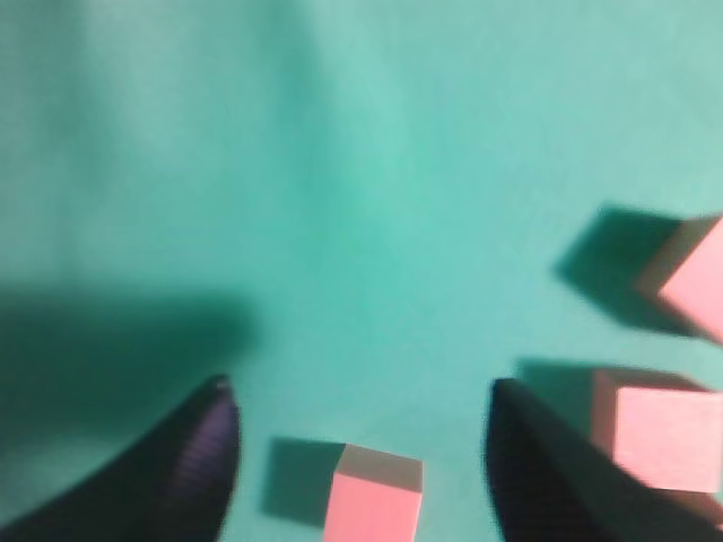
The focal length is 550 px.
[request] Less than 7 cm between the lens and the point at (203, 477)?
1. Yes
2. No
[reply] 2.
[request] Less than 40 cm between the lens and the lone cube at (373, 497)?
1. Yes
2. No
[reply] 1.
[request] Less than 10 cm between the lens and the point at (611, 124)?
1. Yes
2. No
[reply] 2.
